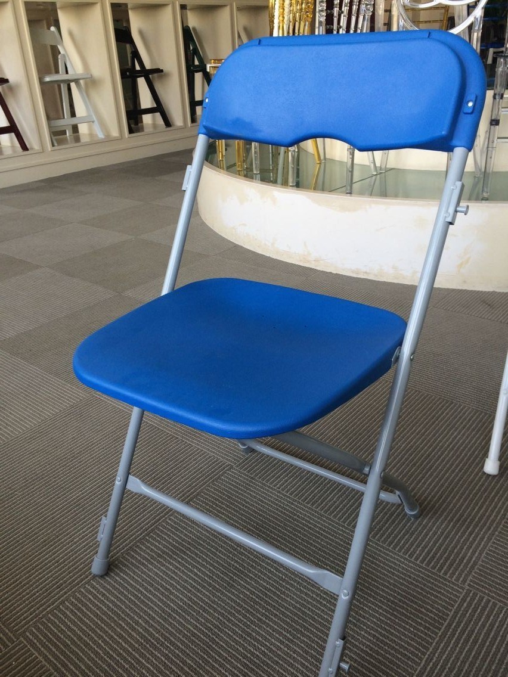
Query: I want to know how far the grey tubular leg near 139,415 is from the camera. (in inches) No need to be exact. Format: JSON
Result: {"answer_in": 49}
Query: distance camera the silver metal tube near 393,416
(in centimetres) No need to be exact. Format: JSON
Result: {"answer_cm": 110}
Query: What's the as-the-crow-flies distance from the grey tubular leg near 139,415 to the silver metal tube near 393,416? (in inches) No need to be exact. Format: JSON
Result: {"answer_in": 14}
